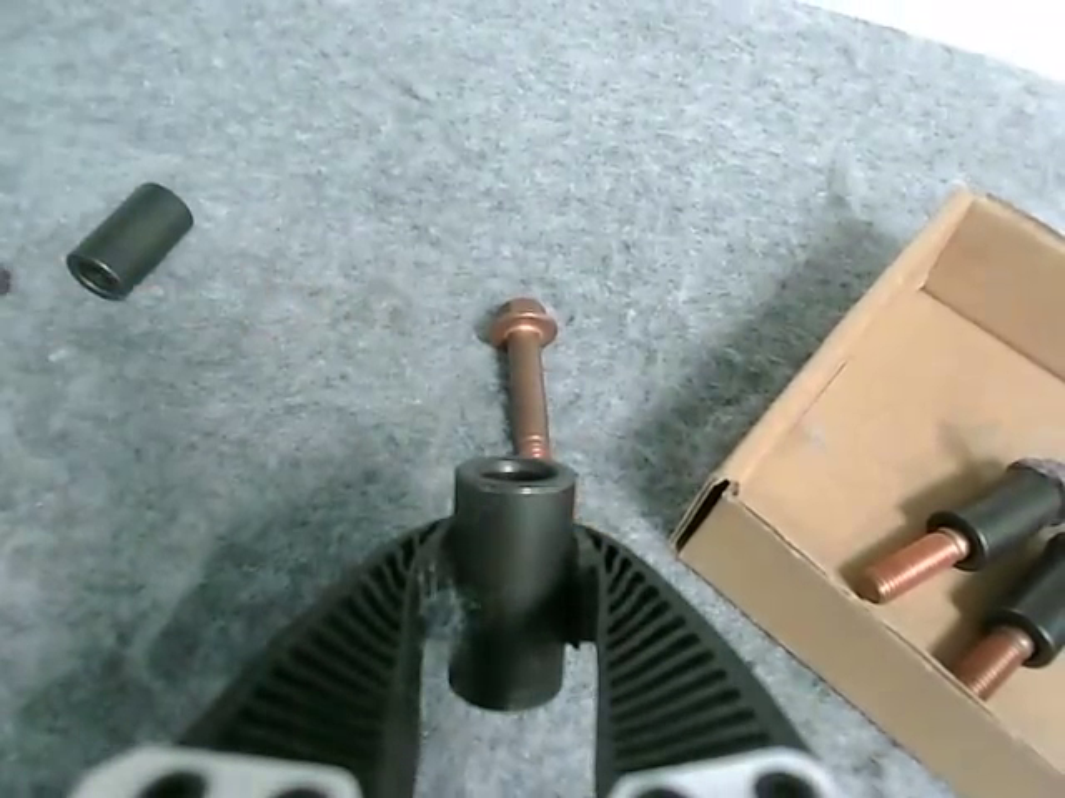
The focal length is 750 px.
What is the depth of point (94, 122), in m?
0.251
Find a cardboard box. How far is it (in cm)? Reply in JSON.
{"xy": [782, 499], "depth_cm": 20.8}
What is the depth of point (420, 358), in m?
0.217
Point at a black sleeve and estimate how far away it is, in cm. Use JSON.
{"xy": [513, 506], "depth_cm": 11.2}
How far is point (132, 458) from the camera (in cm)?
18.6
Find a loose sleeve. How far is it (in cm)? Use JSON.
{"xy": [128, 240], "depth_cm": 20.8}
